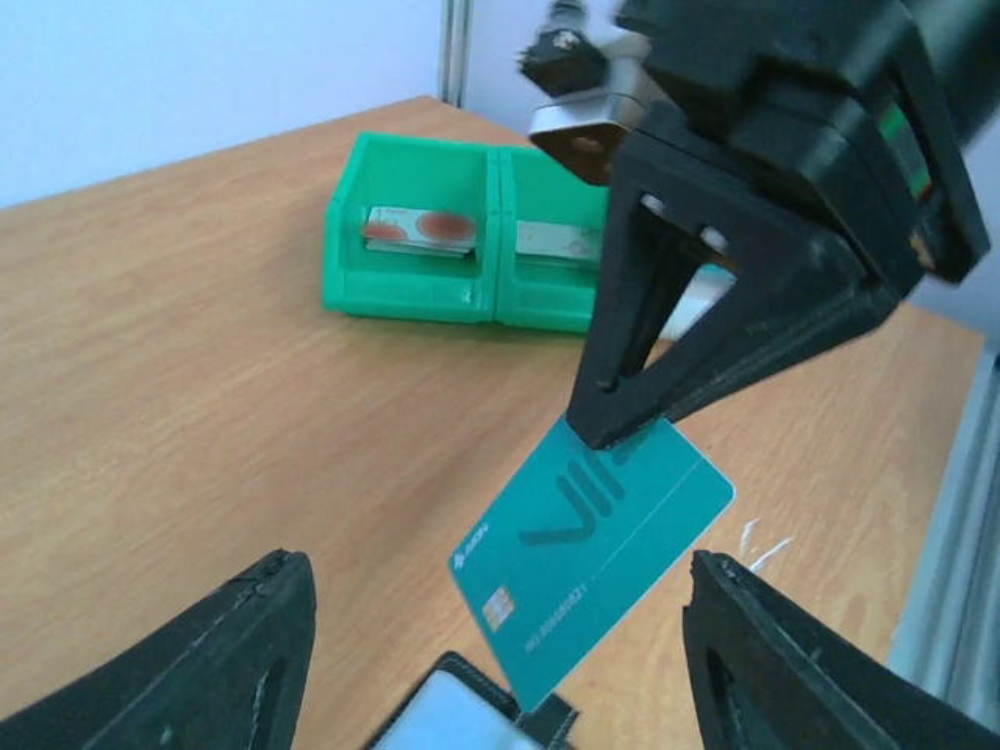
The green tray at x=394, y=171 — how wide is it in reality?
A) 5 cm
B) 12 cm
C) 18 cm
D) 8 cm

B) 12 cm

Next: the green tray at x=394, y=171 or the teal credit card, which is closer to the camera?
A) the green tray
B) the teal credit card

B) the teal credit card

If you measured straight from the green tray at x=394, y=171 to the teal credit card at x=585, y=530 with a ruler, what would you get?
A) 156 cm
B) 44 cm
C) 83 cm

B) 44 cm

